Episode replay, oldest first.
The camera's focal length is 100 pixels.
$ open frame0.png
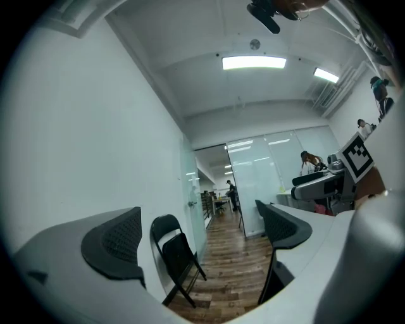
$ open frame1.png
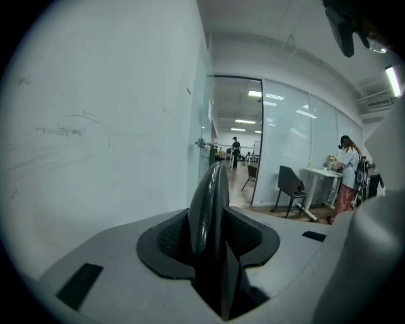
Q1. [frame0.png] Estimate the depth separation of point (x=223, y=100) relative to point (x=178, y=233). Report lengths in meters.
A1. 1.32 meters

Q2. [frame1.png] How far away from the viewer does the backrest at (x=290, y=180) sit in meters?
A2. 1.13 meters

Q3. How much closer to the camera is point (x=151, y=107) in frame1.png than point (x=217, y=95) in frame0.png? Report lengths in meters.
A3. 1.89 meters

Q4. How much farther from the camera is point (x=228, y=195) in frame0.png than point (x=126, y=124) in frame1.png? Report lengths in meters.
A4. 4.63 meters

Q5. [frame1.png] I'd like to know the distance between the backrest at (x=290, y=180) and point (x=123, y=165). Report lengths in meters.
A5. 1.78 meters

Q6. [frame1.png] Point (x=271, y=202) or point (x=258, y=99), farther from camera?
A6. point (x=258, y=99)

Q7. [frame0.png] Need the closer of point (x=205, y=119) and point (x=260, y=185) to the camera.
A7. point (x=260, y=185)

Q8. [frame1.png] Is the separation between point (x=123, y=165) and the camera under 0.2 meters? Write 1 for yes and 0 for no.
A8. 0

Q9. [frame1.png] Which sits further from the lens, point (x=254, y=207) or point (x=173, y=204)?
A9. point (x=254, y=207)

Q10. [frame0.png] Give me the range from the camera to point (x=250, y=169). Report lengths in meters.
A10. 2.24 meters

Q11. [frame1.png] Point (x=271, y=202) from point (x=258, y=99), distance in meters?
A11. 3.54 meters

